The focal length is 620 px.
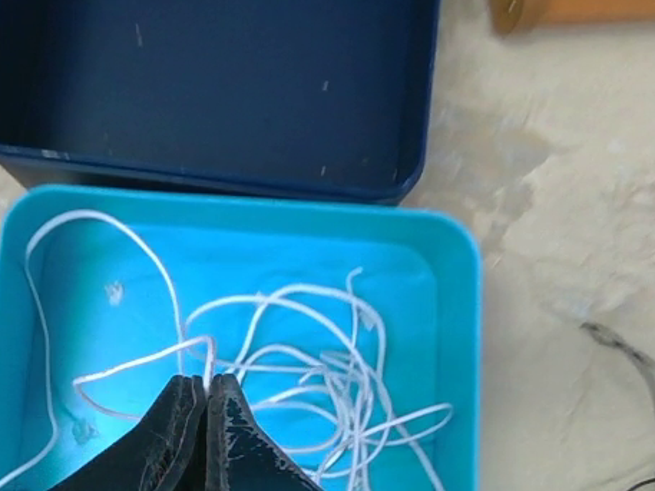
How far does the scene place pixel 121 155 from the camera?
0.290m

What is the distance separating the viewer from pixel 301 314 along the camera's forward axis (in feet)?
0.927

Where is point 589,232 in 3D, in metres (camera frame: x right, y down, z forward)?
(0.122, -0.005, 0.312)

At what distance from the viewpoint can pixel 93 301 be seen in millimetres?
272

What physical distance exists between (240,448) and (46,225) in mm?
167

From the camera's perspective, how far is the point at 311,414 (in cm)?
27.2

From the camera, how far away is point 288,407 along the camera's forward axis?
271 millimetres

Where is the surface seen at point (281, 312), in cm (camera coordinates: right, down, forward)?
(-2.2, 3.1, 28.2)

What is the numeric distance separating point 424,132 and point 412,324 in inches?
3.47

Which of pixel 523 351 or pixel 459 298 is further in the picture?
pixel 523 351

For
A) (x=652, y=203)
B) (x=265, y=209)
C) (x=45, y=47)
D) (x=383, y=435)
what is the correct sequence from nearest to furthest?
(x=265, y=209), (x=383, y=435), (x=45, y=47), (x=652, y=203)

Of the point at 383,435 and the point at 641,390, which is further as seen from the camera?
the point at 641,390

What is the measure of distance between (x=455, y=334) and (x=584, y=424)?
0.272 ft

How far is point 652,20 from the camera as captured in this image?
323 mm

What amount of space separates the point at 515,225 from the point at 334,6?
14.1 cm

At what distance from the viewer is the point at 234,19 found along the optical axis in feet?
1.031

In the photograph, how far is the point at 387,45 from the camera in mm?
321

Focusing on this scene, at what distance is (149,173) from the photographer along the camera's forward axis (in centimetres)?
23.5

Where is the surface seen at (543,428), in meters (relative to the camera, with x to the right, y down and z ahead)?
(0.096, 0.083, 0.287)

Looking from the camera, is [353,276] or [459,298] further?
[353,276]

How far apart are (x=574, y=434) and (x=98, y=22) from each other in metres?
0.301

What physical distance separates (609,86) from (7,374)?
0.313m

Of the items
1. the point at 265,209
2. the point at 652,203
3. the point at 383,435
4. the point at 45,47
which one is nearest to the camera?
the point at 265,209
